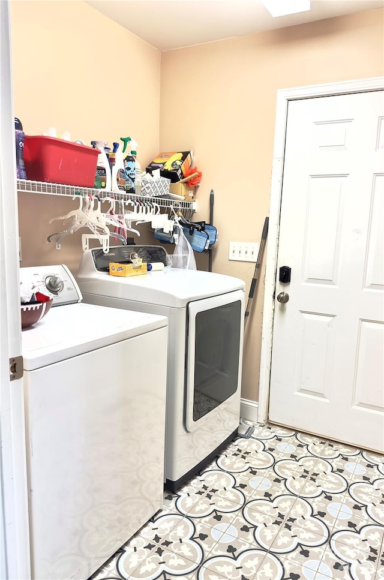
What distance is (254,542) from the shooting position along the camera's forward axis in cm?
174

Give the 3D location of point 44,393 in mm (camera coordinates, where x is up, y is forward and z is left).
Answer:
(-311, 1245, 444)

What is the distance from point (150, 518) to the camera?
1848 millimetres

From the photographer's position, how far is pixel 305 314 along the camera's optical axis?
2572 millimetres

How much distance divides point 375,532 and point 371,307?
3.71 feet

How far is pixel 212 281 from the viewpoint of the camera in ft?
7.37

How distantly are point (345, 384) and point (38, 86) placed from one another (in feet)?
7.65

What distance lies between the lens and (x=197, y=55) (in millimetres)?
2721

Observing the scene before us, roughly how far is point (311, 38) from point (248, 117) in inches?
21.2

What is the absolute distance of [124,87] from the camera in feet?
8.41

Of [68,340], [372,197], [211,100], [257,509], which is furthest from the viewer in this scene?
[211,100]

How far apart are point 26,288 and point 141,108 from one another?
1639 mm

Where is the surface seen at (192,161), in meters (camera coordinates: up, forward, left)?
(0.87, 2.82, 0.00)

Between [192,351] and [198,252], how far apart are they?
1039 mm

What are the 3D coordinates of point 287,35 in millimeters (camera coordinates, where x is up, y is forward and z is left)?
(1484, 2422, -558)

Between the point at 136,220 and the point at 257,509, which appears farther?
the point at 136,220

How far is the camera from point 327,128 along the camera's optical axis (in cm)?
237

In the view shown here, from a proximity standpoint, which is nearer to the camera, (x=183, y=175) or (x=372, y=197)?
(x=372, y=197)

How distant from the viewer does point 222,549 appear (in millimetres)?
1694

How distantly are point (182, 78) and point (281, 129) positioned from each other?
0.82 meters

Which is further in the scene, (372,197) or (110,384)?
(372,197)

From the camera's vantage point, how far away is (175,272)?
8.04 feet

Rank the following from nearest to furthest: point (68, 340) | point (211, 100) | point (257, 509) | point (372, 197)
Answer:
1. point (68, 340)
2. point (257, 509)
3. point (372, 197)
4. point (211, 100)
